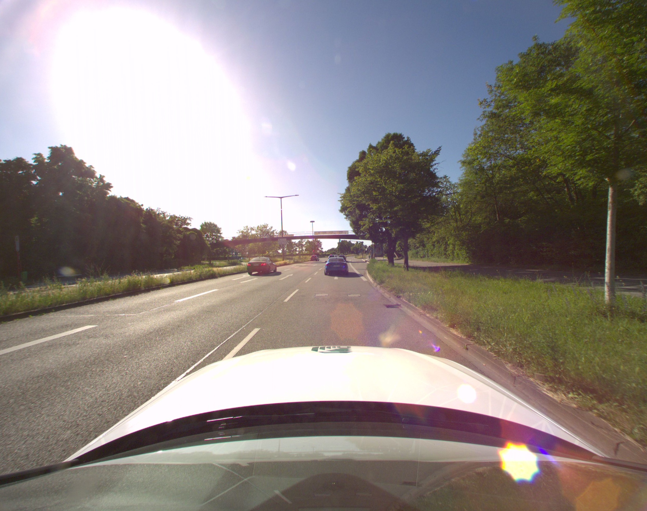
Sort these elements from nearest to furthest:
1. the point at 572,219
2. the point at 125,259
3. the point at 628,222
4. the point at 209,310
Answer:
1. the point at 209,310
2. the point at 628,222
3. the point at 572,219
4. the point at 125,259

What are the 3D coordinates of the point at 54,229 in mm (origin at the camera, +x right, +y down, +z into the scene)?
(-27441, -2433, 24269)

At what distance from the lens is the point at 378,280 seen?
39.8 ft

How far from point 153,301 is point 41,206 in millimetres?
27895

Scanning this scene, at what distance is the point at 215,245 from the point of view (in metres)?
59.6

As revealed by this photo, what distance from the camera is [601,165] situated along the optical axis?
4.60m

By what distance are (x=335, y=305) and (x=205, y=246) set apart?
165 ft

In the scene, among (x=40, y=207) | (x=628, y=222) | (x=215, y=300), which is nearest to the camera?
(x=215, y=300)

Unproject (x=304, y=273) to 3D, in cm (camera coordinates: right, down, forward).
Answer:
(-215, 174, 2193)

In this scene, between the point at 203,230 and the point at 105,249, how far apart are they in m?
35.8

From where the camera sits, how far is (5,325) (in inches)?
230

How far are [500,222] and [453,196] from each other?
527 centimetres

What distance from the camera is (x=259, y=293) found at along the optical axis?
10429mm

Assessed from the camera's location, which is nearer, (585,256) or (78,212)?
(585,256)

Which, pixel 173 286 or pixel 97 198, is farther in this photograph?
pixel 97 198

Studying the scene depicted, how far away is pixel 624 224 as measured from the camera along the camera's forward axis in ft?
34.5

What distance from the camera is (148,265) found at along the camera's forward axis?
36.6 metres

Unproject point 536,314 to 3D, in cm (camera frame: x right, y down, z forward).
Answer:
(383, 109, 445)

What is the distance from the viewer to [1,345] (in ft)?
14.5

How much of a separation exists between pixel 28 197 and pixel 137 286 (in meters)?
24.5

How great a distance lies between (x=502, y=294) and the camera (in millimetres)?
6875

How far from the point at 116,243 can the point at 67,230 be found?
5060mm

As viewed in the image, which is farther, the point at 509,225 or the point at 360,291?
the point at 509,225
